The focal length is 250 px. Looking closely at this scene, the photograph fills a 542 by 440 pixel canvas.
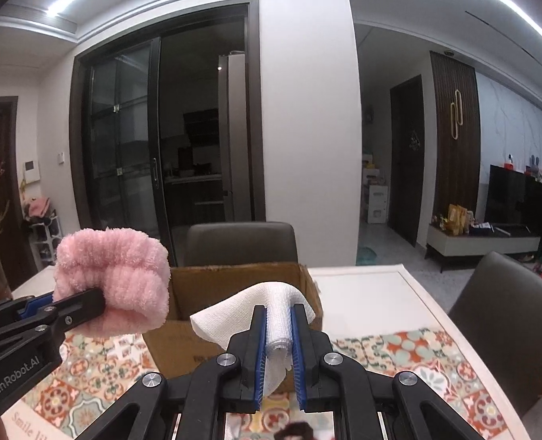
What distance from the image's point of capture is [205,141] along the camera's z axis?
141.95 inches

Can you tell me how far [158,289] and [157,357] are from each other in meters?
0.215

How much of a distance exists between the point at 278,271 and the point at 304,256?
3.997ft

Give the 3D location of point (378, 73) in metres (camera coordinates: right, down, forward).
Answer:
(1.568, -2.250, 2.945)

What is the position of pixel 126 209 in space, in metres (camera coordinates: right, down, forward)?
(-1.123, -0.113, 1.682)

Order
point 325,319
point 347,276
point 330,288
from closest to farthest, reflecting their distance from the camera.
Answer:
point 325,319 → point 330,288 → point 347,276

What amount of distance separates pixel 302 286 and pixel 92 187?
2.004 meters

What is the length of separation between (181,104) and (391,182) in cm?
337.3

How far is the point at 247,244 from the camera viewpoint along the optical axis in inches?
30.51

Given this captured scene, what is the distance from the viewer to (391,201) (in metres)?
3.348

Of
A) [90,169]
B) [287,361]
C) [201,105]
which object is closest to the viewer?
[287,361]

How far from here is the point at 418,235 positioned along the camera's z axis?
2528 mm

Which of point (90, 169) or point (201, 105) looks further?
point (201, 105)

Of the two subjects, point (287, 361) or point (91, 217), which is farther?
point (91, 217)

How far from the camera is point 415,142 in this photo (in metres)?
2.541

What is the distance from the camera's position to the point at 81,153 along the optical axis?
4.985 feet

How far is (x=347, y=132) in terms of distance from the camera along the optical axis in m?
1.359

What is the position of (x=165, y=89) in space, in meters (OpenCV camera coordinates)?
(-1.661, -2.112, 3.224)

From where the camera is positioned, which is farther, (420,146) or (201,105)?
(201,105)

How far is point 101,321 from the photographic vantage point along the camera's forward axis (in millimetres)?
120

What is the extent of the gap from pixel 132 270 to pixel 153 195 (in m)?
1.668

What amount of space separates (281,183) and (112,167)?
1.309m

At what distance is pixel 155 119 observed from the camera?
146.7 cm
